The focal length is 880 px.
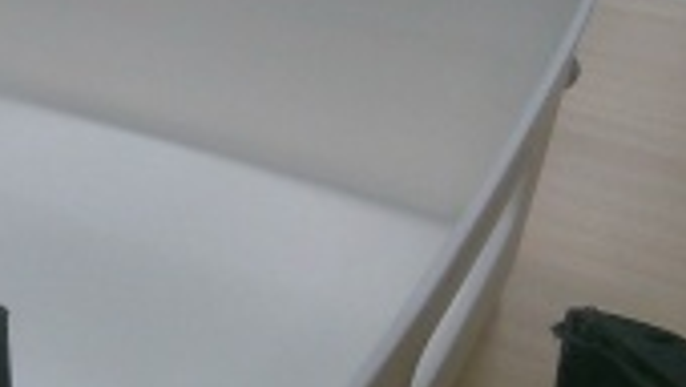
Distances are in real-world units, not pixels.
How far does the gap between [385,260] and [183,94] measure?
3.91 inches

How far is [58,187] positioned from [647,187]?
0.676ft

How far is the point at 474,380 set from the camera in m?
0.252

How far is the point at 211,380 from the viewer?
0.246 metres

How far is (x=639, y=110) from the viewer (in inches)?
14.05

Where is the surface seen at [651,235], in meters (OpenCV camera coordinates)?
(0.097, 0.015, 0.302)

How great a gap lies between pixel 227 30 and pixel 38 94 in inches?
3.89

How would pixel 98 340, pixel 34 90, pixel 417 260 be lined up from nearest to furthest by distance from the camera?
pixel 98 340 → pixel 417 260 → pixel 34 90

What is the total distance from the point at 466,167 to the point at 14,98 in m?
0.189

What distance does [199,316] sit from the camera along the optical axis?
0.869 ft

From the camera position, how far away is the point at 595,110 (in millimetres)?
357

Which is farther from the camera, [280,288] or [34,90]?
[34,90]

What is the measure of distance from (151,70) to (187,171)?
0.131 ft

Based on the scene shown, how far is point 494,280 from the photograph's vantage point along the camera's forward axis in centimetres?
24.0

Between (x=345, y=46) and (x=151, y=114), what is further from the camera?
(x=151, y=114)

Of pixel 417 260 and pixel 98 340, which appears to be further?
pixel 417 260

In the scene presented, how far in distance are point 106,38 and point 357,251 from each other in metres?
0.127

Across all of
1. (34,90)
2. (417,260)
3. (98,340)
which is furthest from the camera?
(34,90)

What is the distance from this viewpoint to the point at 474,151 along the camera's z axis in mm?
284

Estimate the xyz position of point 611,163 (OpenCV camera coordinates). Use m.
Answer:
(0.092, -0.009, 0.332)

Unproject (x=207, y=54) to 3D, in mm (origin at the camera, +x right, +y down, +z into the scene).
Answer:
(-48, -48, 312)

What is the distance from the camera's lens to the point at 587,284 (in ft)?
0.931

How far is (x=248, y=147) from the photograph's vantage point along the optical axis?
0.320 metres
